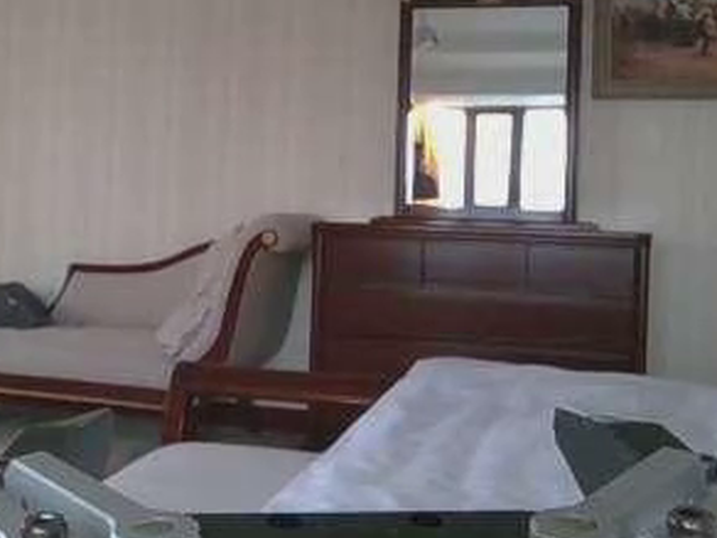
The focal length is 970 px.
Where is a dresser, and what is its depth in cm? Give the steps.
Location: (408, 291)
Edge pixels: (312, 293), (646, 306)
Apparent size = sqrt((646 - 312)**2 + (306 - 293)**2) = 334 px
True size ~ 114.4 cm
Distance = focal length * true size / apparent size = 970 * 114.4 / 334 = 332.2 cm
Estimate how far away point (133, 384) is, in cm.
341.2
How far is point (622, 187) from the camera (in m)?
3.685
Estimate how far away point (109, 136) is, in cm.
422.1
